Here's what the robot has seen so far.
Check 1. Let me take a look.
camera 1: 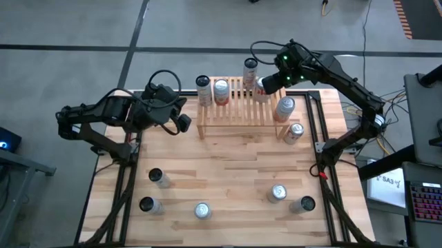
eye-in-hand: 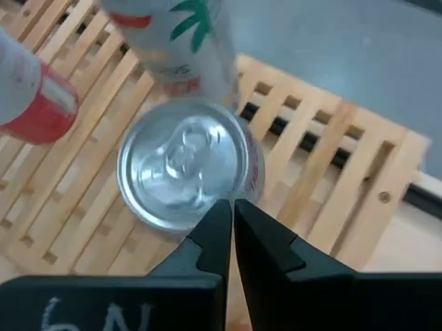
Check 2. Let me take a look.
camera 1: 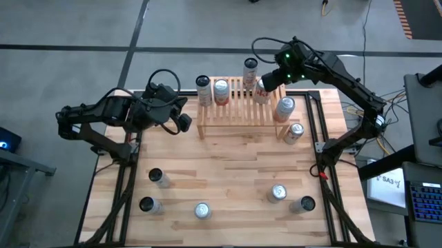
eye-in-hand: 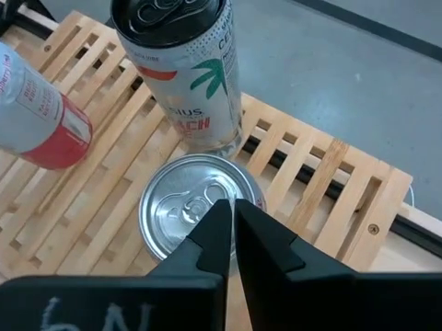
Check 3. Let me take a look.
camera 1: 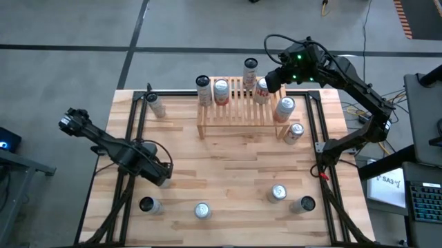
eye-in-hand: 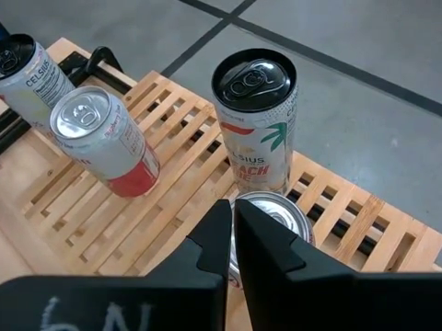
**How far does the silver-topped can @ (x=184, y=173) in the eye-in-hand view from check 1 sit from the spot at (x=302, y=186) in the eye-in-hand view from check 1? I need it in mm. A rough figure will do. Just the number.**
134

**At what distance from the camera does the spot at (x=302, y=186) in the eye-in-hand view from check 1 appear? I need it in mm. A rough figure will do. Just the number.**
232

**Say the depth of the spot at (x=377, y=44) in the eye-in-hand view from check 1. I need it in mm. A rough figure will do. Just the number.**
1305

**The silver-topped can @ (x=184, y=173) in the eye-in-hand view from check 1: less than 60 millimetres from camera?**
No.

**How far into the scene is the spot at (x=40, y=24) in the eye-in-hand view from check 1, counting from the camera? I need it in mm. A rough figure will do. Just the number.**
290

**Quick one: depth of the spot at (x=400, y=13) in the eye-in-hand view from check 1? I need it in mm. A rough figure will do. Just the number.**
1325

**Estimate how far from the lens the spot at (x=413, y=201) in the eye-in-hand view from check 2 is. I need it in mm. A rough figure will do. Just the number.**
1195

